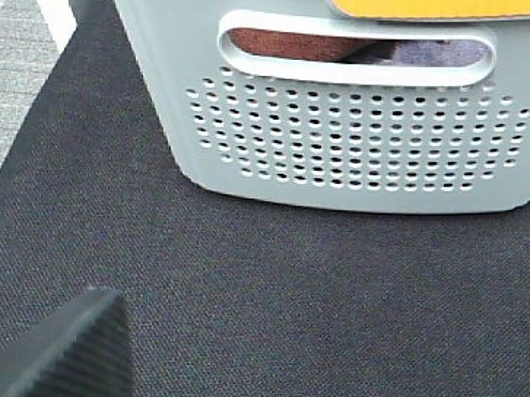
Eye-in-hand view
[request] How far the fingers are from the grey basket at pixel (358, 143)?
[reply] 25.2cm.
